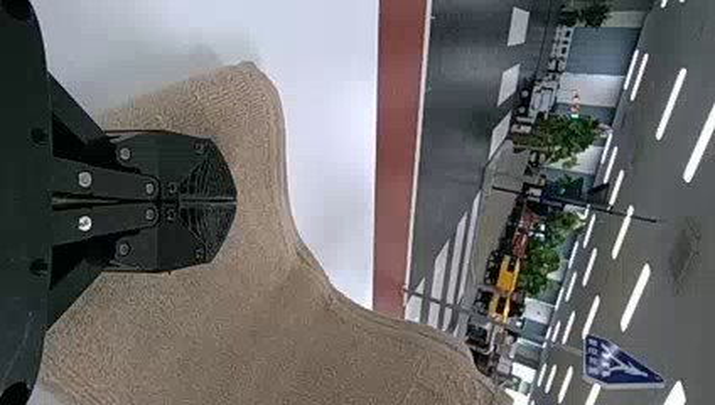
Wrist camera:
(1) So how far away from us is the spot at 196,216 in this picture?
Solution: It's 6.4 inches away.
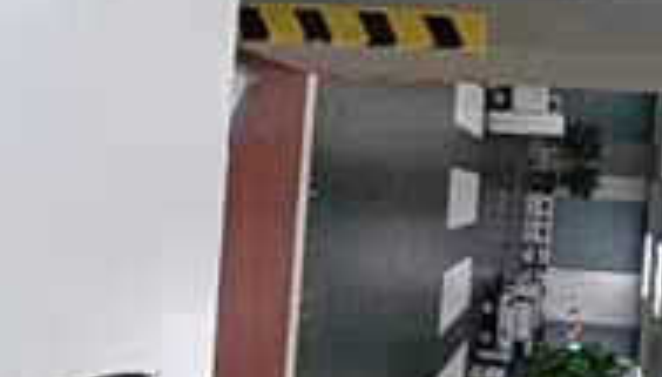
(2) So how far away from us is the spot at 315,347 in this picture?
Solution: It's 142.2 inches away.
